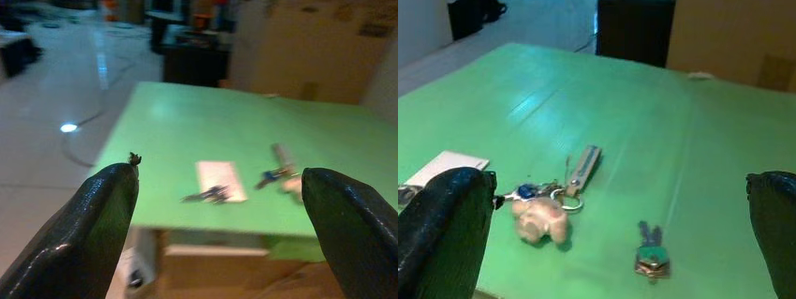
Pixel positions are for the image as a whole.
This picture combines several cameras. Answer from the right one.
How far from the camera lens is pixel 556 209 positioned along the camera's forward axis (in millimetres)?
291

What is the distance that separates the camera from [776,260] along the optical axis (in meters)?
0.089

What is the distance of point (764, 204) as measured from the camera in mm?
93

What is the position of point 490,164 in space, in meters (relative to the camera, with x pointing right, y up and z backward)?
(-0.103, -0.015, -0.366)

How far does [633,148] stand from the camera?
0.409m

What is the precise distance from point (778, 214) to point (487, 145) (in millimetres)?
346

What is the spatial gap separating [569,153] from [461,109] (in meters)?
0.165

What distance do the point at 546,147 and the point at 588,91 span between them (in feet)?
0.531

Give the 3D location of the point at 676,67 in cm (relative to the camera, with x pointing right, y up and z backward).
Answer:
(13.2, 13.4, -62.5)

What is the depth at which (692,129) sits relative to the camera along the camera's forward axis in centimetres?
45.6

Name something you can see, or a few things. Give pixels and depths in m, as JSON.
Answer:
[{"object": "metal keys", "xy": [527, 192], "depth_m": 0.331}]

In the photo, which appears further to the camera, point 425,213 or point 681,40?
point 681,40

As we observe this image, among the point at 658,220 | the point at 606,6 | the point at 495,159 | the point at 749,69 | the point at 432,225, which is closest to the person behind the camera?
the point at 432,225

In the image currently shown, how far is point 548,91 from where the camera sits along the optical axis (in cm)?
52.6

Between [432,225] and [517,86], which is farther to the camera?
[517,86]

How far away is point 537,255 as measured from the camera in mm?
278

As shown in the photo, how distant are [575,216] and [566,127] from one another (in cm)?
15.0

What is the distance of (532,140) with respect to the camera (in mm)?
410
